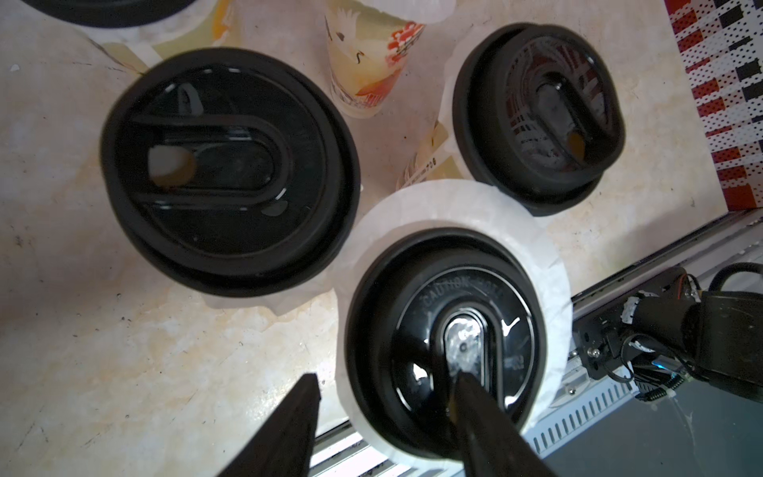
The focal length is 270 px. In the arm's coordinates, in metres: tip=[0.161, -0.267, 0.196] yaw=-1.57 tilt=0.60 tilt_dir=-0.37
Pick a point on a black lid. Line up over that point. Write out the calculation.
Black lid: pixel (244, 224)
Going straight down, the gripper lands at: (385, 387)
Offset right in the image ≈ -0.048 m
Offset up in the image ≈ 0.054 m
Image right, in the arm's axes = (cos(yaw), sin(yaw)) = (cos(-1.57), sin(-1.57)) = (0.001, -1.000)
Image up, in the arm's axes = (-sin(yaw), cos(yaw)) = (1.000, 0.001)
Move = offset right × image right + offset up × image up = -0.048 × (0.001, -1.000) + 0.054 × (1.000, 0.001) = (0.054, 0.048) m
New position = tip + move = (0.161, -0.267) + (0.054, 0.048) = (0.215, -0.219) m
Length of the move = √(0.054² + 0.048²) = 0.072 m
Lined up before the move (within 0.02 m)? 0.072 ≥ 0.02, so no
